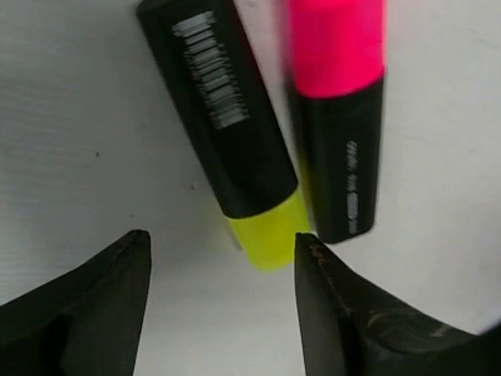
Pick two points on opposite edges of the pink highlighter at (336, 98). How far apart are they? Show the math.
Actual size ~ 2.5 cm
Opposite edges: (298, 98), (382, 99)
Size in pixels = sqrt((382 - 298)**2 + (99 - 98)**2) = 84 px
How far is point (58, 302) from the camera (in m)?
0.089
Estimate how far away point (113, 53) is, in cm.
13.1
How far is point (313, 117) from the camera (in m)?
0.148
